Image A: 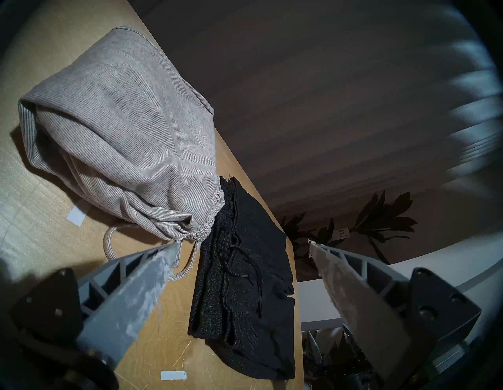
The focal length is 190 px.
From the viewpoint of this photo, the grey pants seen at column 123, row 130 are 14 cm away.
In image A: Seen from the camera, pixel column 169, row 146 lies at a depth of 22 cm.
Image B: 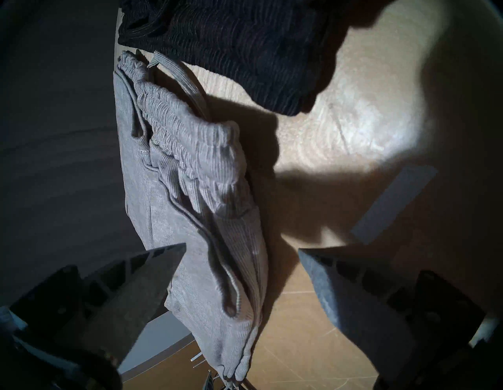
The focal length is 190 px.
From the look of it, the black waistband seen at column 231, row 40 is 8 cm from the camera.
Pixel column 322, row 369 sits 13 cm from the camera.
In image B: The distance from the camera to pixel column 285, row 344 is 16 cm.
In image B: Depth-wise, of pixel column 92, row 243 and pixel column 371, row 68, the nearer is pixel column 371, row 68.
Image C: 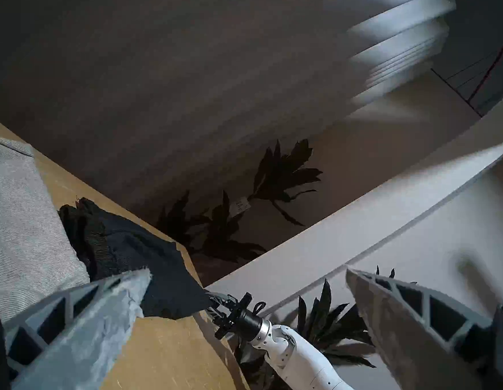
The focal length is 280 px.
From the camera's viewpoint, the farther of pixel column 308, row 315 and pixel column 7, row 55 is pixel column 308, row 315.
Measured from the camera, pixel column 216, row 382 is 61 cm away.
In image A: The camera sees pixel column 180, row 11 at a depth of 63 cm.
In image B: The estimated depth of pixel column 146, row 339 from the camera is 106 cm.
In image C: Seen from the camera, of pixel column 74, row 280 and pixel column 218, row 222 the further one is pixel column 218, row 222.
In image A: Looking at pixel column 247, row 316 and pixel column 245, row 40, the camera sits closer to pixel column 247, row 316.
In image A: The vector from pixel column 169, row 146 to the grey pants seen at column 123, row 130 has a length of 8 cm.
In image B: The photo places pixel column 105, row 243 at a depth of 124 cm.
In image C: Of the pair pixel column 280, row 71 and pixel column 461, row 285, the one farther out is pixel column 461, row 285.
